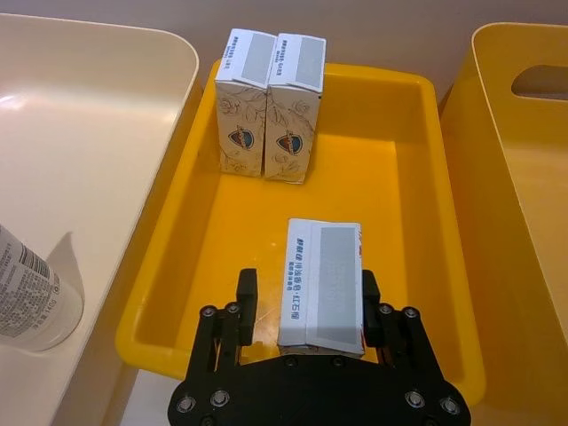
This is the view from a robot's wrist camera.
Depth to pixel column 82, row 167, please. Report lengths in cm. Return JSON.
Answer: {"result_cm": 31}
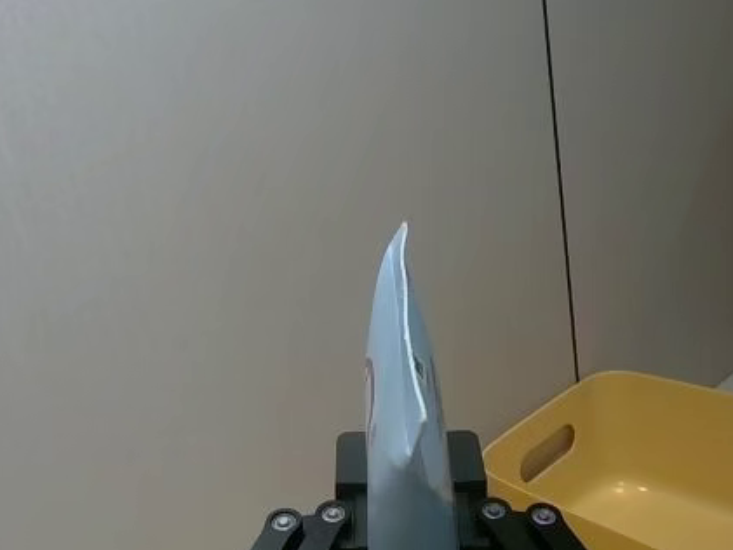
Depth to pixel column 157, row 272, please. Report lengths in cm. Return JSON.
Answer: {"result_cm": 38}
